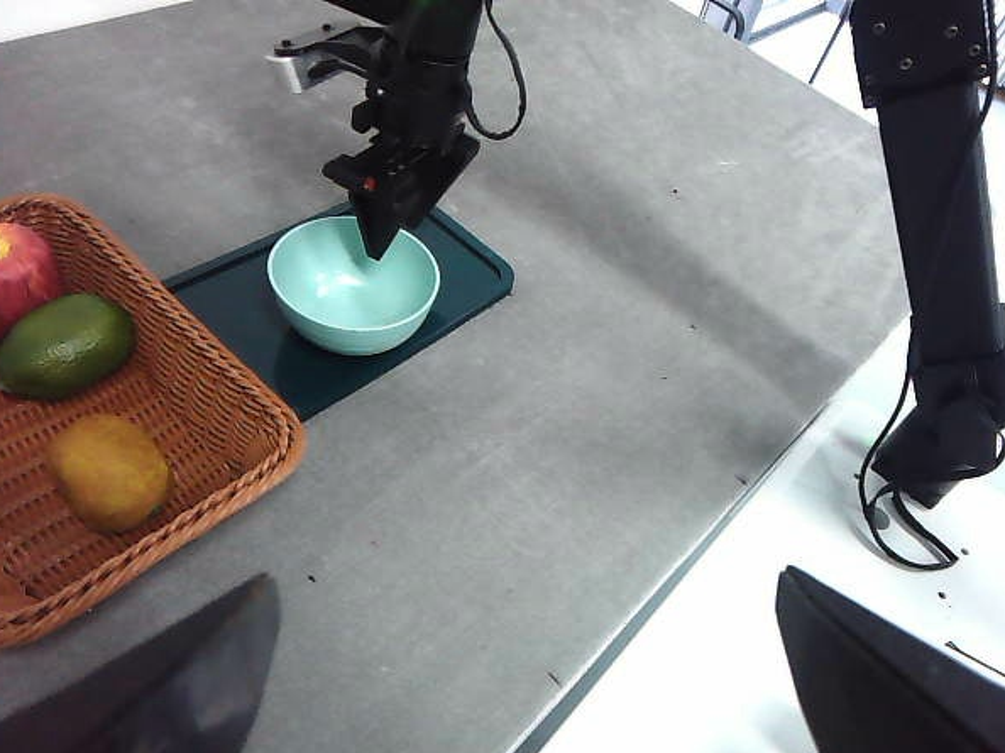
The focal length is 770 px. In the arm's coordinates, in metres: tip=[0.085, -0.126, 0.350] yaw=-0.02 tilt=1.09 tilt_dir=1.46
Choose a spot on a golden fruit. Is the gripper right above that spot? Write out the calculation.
Golden fruit: at (110, 472)
Where the gripper would land: below the image
Gap right in the image ≈ -0.194 m
Gap up in the image ≈ 0.198 m
Image right, in the arm's axes = (cos(yaw), sin(yaw)) = (cos(-0.02), sin(-0.02)) = (1.000, -0.020)
Image up, in the arm's axes = (-sin(yaw), cos(yaw)) = (0.020, 1.000)
Move = gap right × image right + gap up × image up = -0.194 × (1.000, -0.020) + 0.198 × (0.020, 1.000) = (-0.190, 0.202) m
Goal = tip + move = (0.085, -0.126) + (-0.190, 0.202) = (-0.105, 0.076) m
Distance to move = √((-0.190)² + 0.202²) = 0.277 m
Lined up (within 0.02 m)? 0.277 ≥ 0.02, so no
